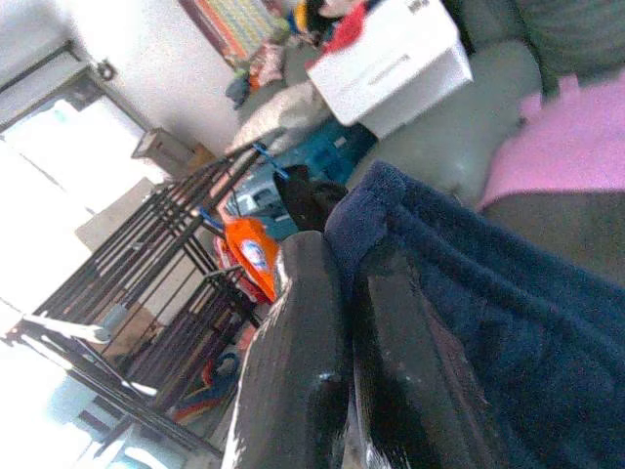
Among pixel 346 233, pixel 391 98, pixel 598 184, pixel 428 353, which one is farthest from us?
pixel 391 98

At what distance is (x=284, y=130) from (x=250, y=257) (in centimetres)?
31.0

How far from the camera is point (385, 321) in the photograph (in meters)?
0.06

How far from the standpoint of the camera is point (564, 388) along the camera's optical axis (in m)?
0.09

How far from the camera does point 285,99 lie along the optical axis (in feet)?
4.25

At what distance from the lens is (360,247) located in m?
0.08

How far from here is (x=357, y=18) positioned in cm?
102.6

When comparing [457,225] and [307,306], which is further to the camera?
[457,225]

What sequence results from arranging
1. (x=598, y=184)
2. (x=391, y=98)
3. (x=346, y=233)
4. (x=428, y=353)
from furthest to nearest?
(x=391, y=98) → (x=598, y=184) → (x=346, y=233) → (x=428, y=353)

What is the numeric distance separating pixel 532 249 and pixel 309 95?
1245mm

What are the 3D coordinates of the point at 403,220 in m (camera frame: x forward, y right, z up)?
(0.093, 0.021, 0.003)

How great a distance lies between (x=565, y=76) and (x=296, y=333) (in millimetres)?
1219

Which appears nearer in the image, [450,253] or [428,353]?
[428,353]

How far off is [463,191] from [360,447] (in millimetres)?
842

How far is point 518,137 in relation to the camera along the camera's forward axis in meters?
0.91

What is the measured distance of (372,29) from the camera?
1.02 m

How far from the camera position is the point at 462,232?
0.338ft

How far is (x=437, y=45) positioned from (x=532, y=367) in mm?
1026

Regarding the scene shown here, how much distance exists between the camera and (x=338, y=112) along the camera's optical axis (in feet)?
3.67

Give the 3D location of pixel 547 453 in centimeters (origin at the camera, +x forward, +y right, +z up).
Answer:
(9.1, 5.4, -5.1)

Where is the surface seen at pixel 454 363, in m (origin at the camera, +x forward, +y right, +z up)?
(0.058, 0.021, -0.019)

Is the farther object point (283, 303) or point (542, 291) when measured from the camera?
point (542, 291)
